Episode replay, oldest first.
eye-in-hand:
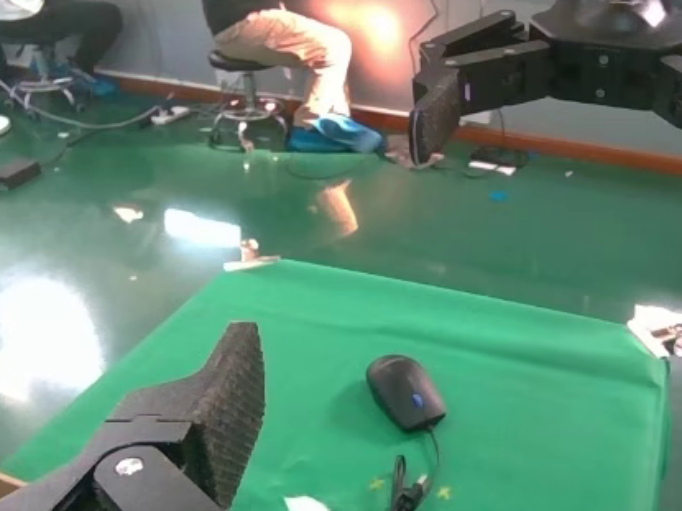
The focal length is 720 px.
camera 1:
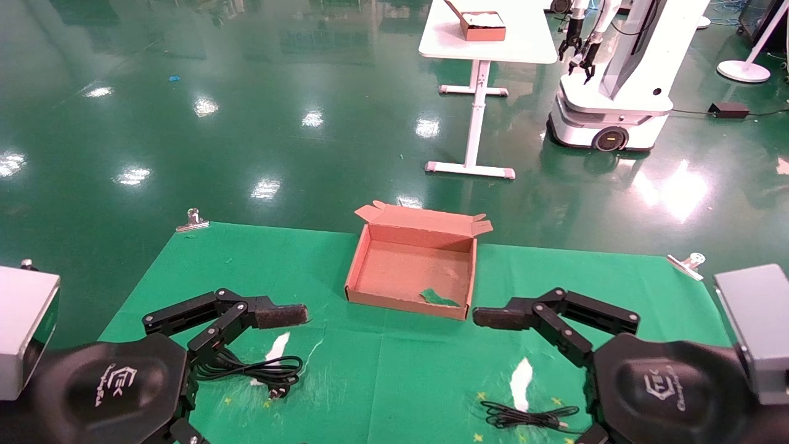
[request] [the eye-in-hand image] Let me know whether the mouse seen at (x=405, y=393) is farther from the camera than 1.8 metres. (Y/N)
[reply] N
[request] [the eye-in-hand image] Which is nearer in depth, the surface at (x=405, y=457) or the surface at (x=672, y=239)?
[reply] surface at (x=405, y=457)
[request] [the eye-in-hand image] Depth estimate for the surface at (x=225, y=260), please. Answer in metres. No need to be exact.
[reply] 2.6
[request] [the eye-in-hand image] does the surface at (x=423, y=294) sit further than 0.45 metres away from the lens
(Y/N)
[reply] Y
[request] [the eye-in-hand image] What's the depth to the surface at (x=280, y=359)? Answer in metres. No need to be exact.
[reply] 0.8
